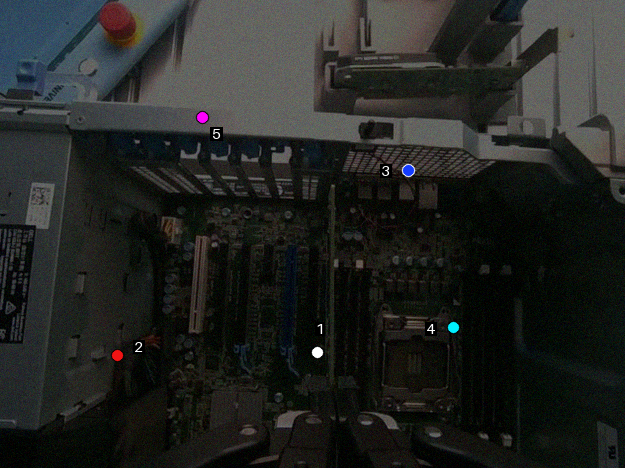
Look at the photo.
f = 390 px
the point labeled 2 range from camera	28.6 cm
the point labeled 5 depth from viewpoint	21.9 cm
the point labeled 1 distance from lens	35.2 cm
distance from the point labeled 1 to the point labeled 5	22.9 cm
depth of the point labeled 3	32.2 cm
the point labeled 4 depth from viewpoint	35.6 cm
